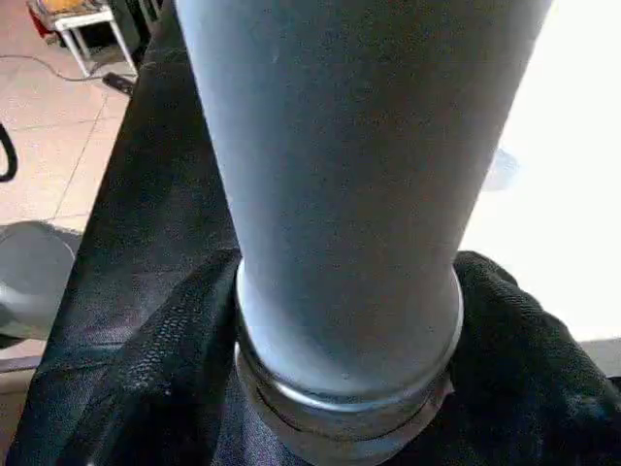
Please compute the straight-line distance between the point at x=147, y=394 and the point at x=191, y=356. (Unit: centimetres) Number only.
1.0
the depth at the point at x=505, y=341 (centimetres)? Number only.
7.2
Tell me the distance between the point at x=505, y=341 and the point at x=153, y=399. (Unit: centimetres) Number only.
6.3
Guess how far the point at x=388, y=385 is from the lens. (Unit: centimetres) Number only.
7.9
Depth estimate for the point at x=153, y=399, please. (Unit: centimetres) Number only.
6.0
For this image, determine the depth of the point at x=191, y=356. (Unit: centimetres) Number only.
6.8
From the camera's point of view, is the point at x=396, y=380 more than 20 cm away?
no
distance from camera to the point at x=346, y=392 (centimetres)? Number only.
7.9
